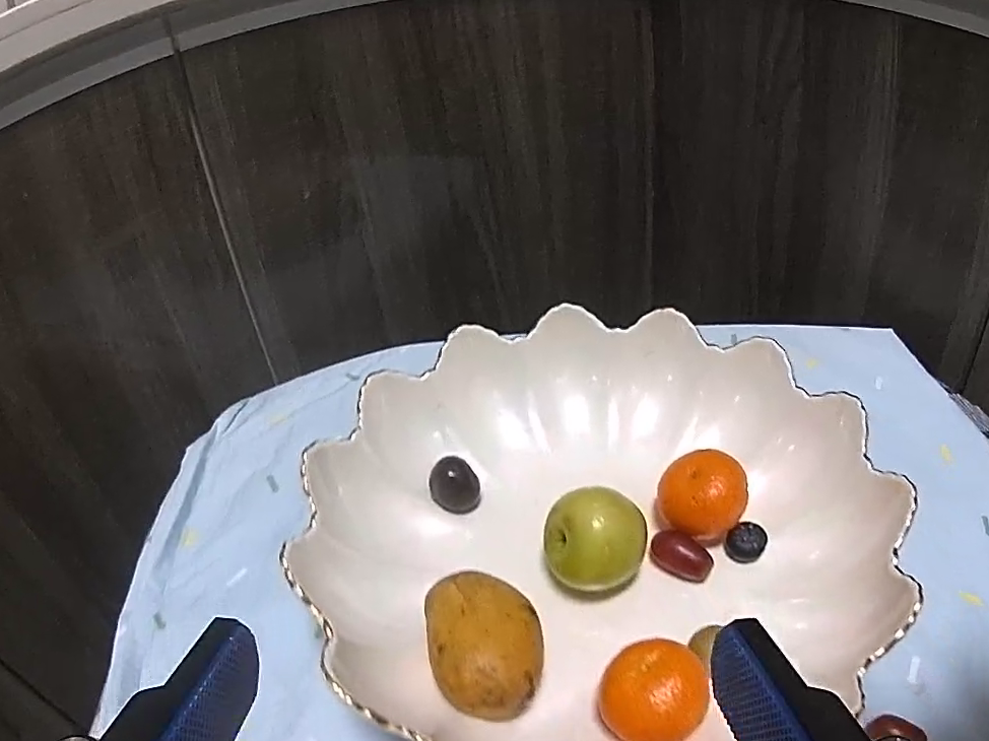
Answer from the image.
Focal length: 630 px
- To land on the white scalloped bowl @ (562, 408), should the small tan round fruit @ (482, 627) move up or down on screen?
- Up.
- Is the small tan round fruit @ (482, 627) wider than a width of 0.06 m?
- No.
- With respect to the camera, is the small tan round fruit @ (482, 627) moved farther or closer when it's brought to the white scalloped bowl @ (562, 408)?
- Farther.
